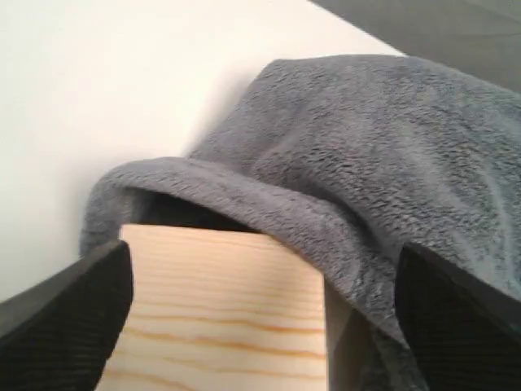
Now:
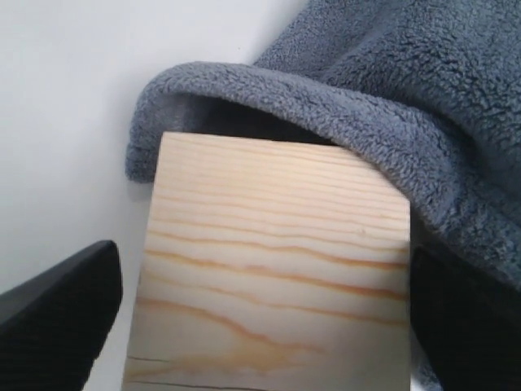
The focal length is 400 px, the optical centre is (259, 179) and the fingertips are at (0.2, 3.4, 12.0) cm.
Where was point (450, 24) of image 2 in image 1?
[345, 135]
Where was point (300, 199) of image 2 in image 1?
[241, 277]
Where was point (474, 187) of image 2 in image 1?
[371, 261]
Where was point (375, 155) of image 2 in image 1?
[295, 243]
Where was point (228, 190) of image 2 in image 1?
[178, 273]
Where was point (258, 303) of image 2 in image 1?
[206, 369]
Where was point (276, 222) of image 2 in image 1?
[219, 299]
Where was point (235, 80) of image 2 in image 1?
[180, 181]
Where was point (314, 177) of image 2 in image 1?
[251, 258]
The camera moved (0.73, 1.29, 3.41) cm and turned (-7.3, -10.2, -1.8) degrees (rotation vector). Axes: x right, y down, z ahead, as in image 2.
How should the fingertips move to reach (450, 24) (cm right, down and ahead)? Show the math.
In image 1: (345, 135)
Lens distortion: small
Without the rotation = (345, 135) rotated by (7.3, 10.2, 1.8) degrees = (429, 82)
Shift in y = 82 - 24 = 58 px
Pixels from centre = 82 - 179 = -97 px
Depth = (focal length * move down - pixels from centre * move ahead) / shift = (400 * 1.29 - (-97) * 3.41) / 58 = (516 - (-330.77)) / 58 = 846.77 / 58 = 14.6 cm
Right of the camera = (x - centre x) * depth / focal length = (450 - 259) * 14.6 / 400 = 7.0 cm
Down from the camera = (y - centre y) * depth / focal length = (24 - 179) * 14.6 / 400 = -5.7 cm
Offset = (right, down, depth) - fingertips = (7.0, -5.7, 14.6) - (0.2, 3.4, 12.0) = (6.8, -9.1, 2.6) cm
Between the fingers? no
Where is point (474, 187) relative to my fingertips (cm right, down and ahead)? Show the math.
In image 1: (371, 261)
Lens distortion: small
Without the rotation = (371, 261) rotated by (7.3, 10.2, 1.8) degrees = (448, 217)
Shift in y = 217 - 187 = 30 px
Pixels from centre = 217 - 179 = 38 px
Depth = (focal length * move down - pixels from centre * move ahead) / shift = (400 * 1.29 - 38 * 3.41) / 30 = (516 - 129.58) / 30 = 386.42 / 30 = 12.9 cm
Right of the camera = (x - centre x) * depth / focal length = (474 - 259) * 12.9 / 400 = 6.9 cm
Down from the camera = (y - centre y) * depth / focal length = (187 - 179) * 12.9 / 400 = 0.3 cm
Offset = (right, down, depth) - fingertips = (6.9, 0.3, 12.9) - (0.2, 3.4, 12.0) = (6.7, -3.1, 0.9) cm
Between the fingers? no
